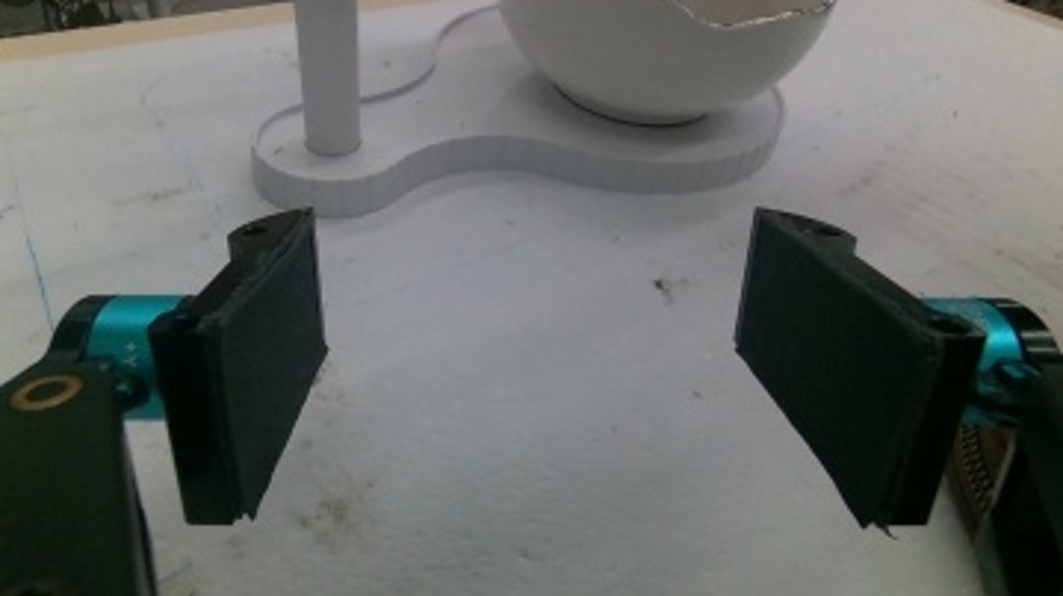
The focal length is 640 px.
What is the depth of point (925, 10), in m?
0.48
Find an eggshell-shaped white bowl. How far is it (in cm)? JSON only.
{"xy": [642, 45], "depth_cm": 22.4}
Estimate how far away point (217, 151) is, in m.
0.25
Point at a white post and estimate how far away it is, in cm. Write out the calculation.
Pixel: (326, 101)
Edge pixels: (296, 23), (355, 22)
Span in the image = √((355 - 296)² + (23 - 22)²) = 59 px
Actual span ≈ 1.9 cm
Depth = focal length × actual span / span in the image = 640 × 1.9 / 59 = 20.6 cm
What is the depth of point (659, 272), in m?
0.22
